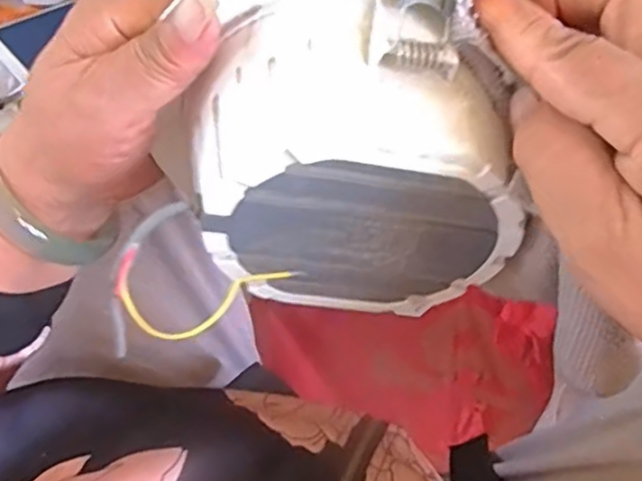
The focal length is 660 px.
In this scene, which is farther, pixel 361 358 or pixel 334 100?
pixel 361 358

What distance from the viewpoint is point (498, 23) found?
18.6 cm

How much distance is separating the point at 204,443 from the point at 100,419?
4.4 centimetres

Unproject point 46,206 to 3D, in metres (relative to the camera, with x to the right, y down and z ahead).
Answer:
(-0.107, -0.014, 0.267)

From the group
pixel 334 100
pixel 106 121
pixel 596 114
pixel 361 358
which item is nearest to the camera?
pixel 596 114

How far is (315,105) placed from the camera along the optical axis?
0.666 feet

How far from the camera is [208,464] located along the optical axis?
0.939 feet

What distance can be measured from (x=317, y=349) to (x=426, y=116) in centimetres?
67.3

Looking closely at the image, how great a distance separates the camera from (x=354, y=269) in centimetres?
25.3

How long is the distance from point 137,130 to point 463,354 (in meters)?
0.69

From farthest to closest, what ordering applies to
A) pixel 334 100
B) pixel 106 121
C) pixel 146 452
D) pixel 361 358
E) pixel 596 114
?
pixel 361 358 → pixel 146 452 → pixel 106 121 → pixel 334 100 → pixel 596 114

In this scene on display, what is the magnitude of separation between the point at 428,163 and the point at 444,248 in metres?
0.05

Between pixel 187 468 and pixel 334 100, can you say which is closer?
pixel 334 100

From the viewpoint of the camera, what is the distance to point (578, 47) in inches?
6.81

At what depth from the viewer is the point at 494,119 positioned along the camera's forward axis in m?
0.21

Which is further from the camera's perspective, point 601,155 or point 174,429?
point 174,429

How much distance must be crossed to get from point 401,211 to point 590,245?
2.60 inches

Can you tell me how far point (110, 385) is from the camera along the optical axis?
304 mm

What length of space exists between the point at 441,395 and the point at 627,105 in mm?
717

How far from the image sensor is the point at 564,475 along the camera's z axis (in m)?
0.43

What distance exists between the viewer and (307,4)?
0.676 feet

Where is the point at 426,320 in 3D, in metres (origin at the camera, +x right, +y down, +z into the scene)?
(0.136, 0.098, 0.853)

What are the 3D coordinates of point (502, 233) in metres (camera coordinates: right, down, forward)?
(0.064, -0.003, 0.231)
